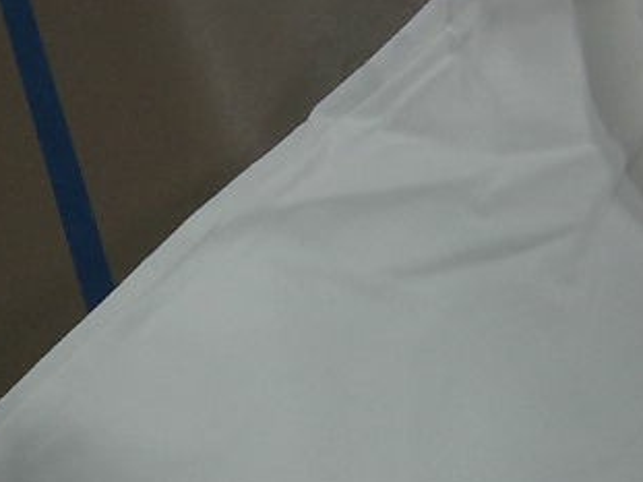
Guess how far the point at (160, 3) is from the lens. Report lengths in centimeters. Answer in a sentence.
The camera is separated from the point at (160, 3) by 33.0 centimeters.
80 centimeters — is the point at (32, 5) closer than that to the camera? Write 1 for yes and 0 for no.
1
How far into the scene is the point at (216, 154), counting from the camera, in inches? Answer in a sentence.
The point at (216, 154) sits 12.3 inches from the camera.
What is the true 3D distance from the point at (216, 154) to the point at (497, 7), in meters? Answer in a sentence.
The straight-line distance between the point at (216, 154) and the point at (497, 7) is 0.101 meters.
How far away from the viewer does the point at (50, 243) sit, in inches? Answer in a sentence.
From where the picture was taken, the point at (50, 243) is about 11.5 inches away.
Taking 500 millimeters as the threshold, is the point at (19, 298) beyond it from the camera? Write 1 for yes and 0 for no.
0
